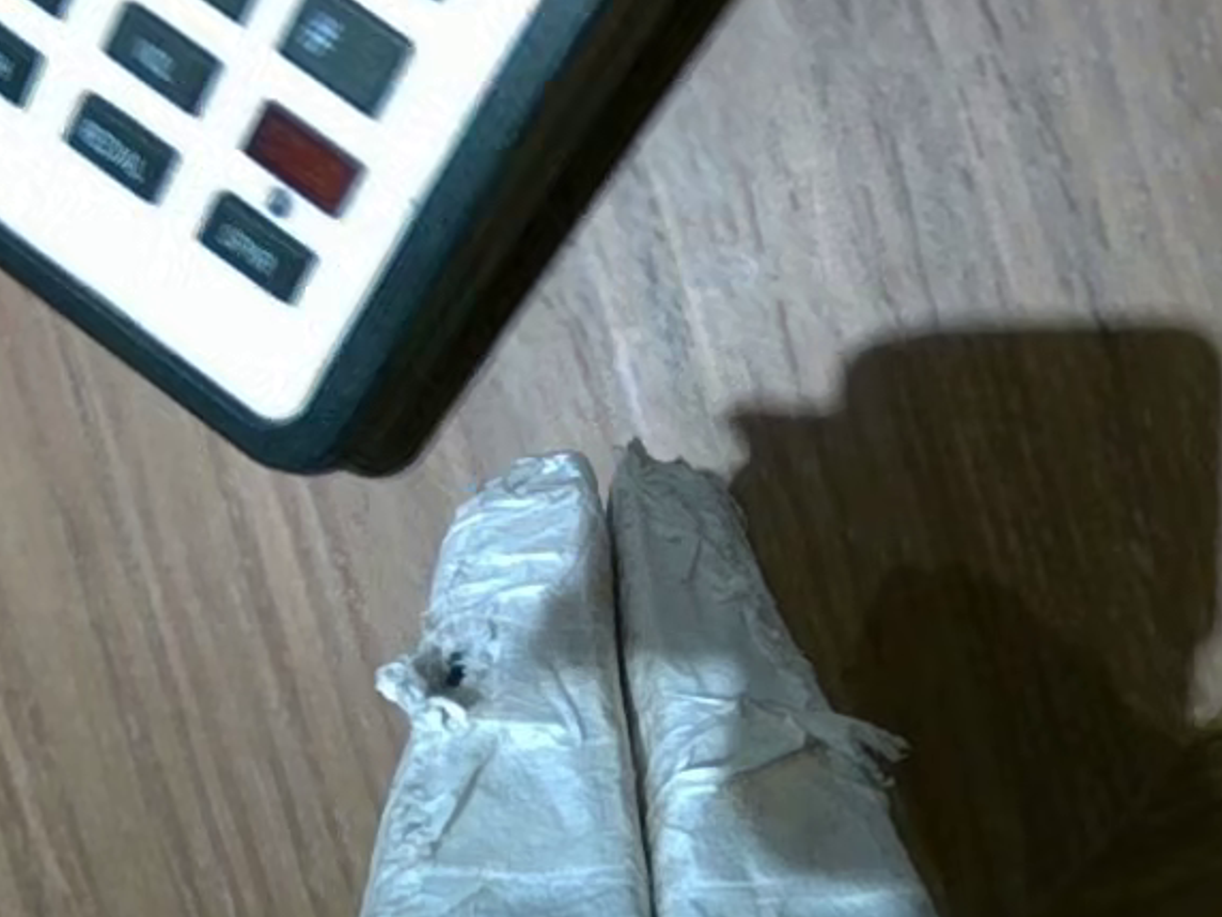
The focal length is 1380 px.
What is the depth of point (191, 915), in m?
0.226
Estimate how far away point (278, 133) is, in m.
0.164
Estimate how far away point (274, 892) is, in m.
0.222
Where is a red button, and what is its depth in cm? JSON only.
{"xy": [300, 157], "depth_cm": 16.4}
